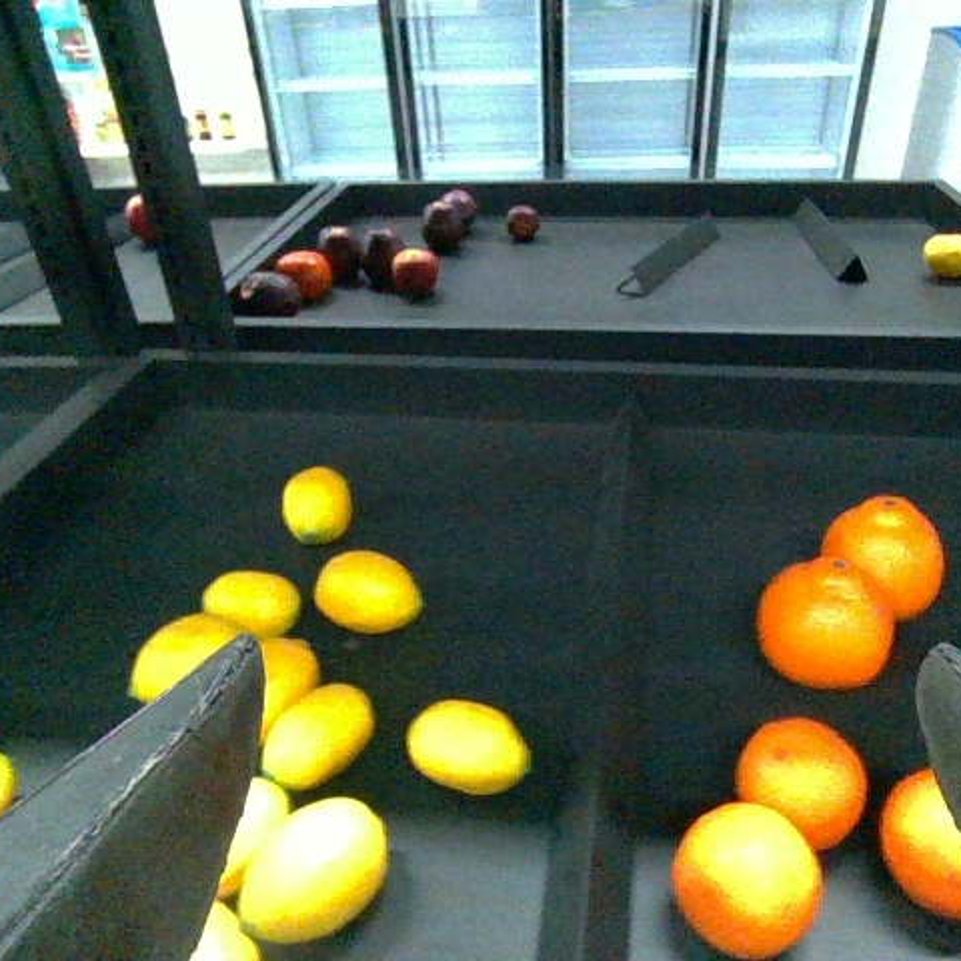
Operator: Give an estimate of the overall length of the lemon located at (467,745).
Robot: Approximately 3.3 in.
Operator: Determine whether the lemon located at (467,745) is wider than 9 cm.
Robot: Nope.
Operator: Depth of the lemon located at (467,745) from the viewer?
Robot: Approximately 20.0 in.
